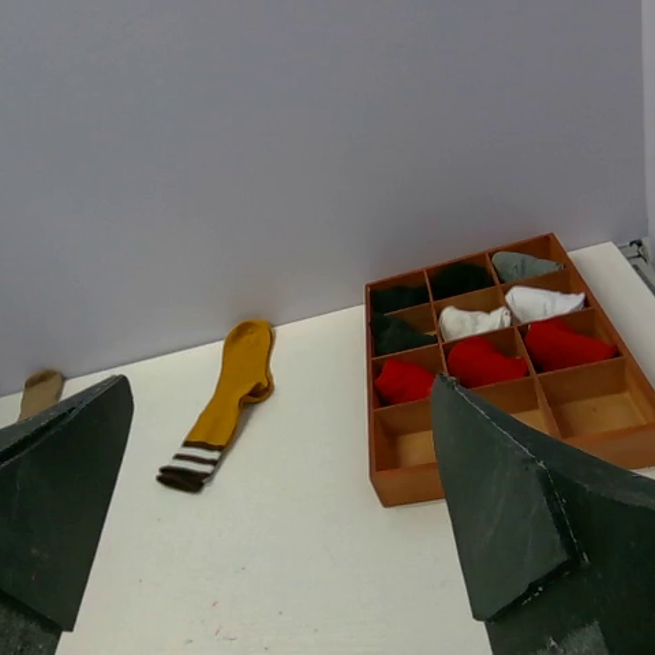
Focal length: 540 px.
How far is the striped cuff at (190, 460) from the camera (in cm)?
71.3
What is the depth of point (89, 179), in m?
0.760
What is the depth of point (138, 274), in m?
0.850
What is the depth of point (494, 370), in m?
0.567
